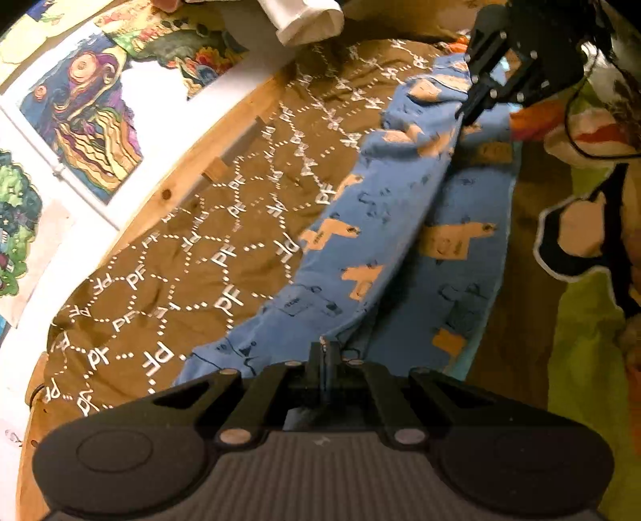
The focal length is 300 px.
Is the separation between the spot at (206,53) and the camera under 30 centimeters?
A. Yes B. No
B.
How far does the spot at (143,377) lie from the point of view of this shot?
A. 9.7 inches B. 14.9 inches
A.
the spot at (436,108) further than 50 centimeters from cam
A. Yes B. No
B.
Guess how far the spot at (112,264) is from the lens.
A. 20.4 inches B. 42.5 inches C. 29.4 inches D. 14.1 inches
D.
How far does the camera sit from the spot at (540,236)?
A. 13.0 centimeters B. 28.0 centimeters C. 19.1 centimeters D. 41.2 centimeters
C.
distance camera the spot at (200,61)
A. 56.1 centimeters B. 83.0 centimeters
A.
